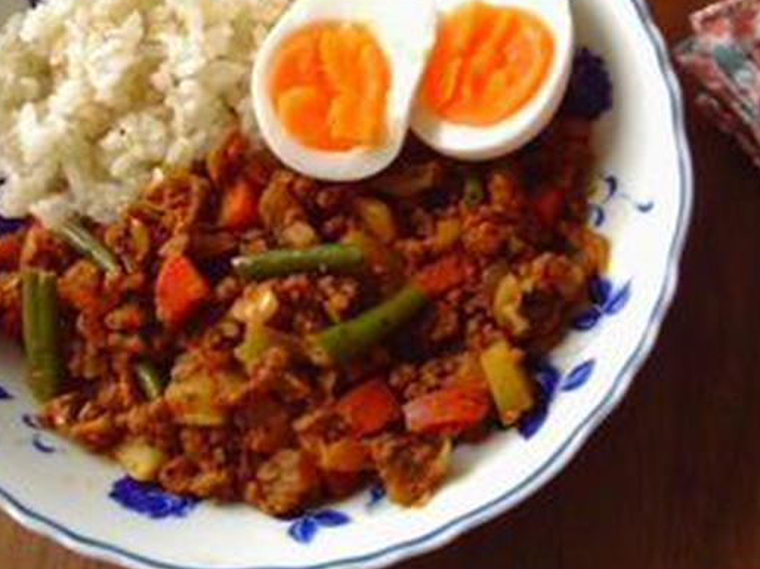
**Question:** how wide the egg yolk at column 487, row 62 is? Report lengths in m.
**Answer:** ~0.034 m.

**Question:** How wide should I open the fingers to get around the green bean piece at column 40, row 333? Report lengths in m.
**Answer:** ~0.008 m.

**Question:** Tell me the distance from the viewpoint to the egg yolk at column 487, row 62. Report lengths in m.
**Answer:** ~0.493 m.

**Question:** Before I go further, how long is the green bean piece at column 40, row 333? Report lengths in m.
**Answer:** ~0.031 m.

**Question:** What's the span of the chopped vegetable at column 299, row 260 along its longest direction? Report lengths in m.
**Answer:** ~0.031 m.

